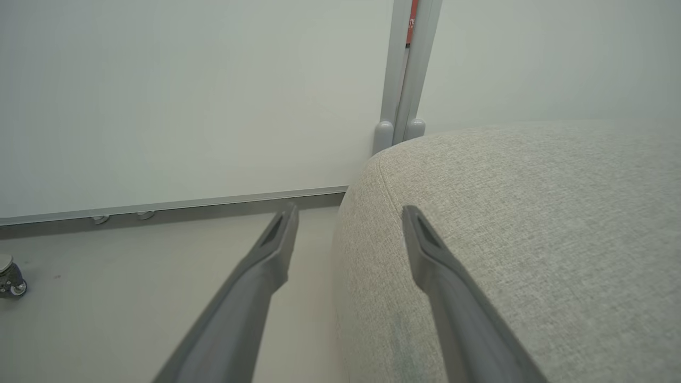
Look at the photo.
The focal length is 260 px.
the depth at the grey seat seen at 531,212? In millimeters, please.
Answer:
Roughly 153 millimeters from the viewpoint.
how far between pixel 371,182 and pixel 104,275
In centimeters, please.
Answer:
My estimate is 54.3 centimeters.
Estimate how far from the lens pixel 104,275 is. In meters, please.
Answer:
I'd say 0.461 meters.
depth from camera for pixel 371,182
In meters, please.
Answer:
About 0.233 meters from the camera.
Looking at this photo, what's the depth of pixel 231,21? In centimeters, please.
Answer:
Pixel 231,21 sits about 35.5 centimeters away.
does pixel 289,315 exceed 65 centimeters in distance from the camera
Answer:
No.
